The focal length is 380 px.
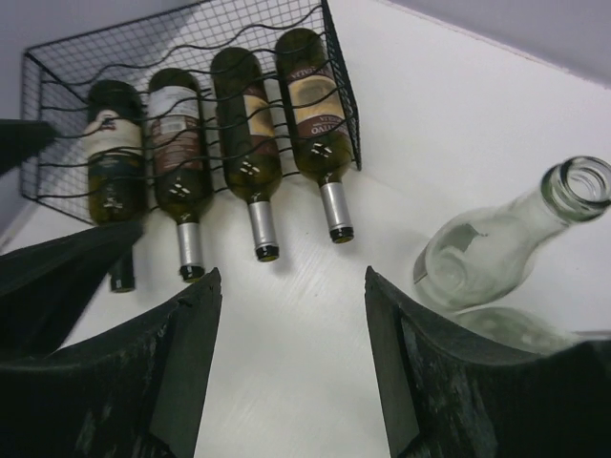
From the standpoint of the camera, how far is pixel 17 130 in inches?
8.32

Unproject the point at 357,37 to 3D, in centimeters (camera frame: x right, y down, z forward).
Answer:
(7.7, -30.0, 57.7)

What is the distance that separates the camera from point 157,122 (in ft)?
1.566

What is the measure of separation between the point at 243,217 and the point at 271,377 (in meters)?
0.210

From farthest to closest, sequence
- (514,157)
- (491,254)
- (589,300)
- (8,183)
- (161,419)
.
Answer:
(8,183)
(514,157)
(589,300)
(491,254)
(161,419)

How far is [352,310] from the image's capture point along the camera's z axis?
0.462m

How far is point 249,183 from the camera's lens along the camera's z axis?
447 mm

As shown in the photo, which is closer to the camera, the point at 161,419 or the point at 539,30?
the point at 161,419

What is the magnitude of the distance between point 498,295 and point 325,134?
0.832ft

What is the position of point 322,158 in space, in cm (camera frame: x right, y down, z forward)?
(1.7, -8.5, 44.3)

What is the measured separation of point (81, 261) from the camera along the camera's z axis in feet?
0.583

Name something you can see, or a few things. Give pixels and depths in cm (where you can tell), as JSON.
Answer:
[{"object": "clear bottle", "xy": [496, 239]}, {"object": "wine rack", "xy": [181, 43], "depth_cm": 61.6}]

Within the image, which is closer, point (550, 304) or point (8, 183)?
point (550, 304)

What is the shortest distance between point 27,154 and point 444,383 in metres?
0.259

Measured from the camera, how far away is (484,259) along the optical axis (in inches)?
11.03

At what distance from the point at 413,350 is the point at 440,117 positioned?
0.500 meters

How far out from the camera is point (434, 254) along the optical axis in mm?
342

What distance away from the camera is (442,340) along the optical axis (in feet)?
0.268
